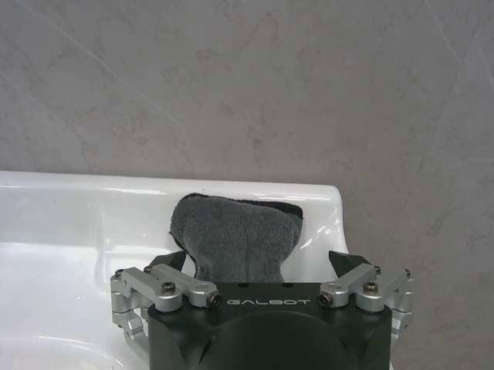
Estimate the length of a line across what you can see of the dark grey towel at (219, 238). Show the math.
Actual span ~ 9.7 cm
Edges: (172, 234), (294, 246)
Span in the image = sqrt((294 - 172)**2 + (246 - 234)**2) = 123 px
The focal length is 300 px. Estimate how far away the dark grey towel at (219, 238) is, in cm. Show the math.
Distance = focal length * actual span / span in the image = 300 * 9.7 / 123 = 23.7 cm
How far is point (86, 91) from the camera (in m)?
0.243
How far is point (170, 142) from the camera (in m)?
0.267
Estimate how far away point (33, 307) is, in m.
0.244
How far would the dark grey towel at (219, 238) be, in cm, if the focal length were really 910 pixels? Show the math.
Distance = focal length * actual span / span in the image = 910 * 9.7 / 123 = 71.8 cm
